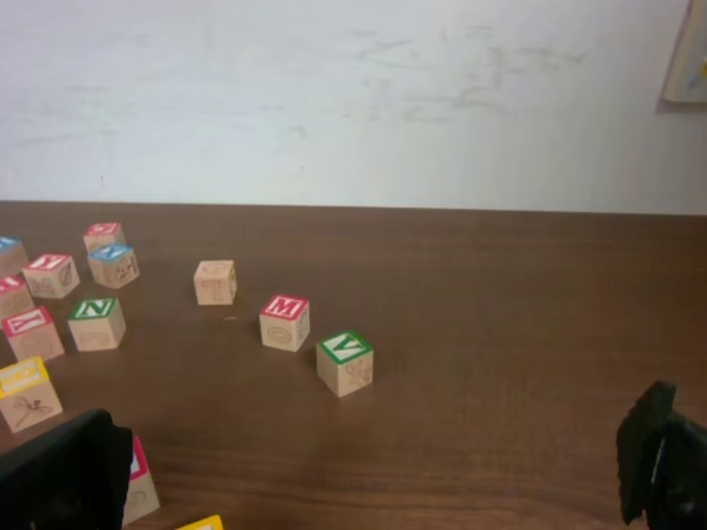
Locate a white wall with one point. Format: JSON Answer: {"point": [326, 89]}
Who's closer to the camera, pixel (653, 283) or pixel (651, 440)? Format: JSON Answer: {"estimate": "pixel (651, 440)"}
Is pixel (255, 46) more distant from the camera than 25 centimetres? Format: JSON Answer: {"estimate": true}
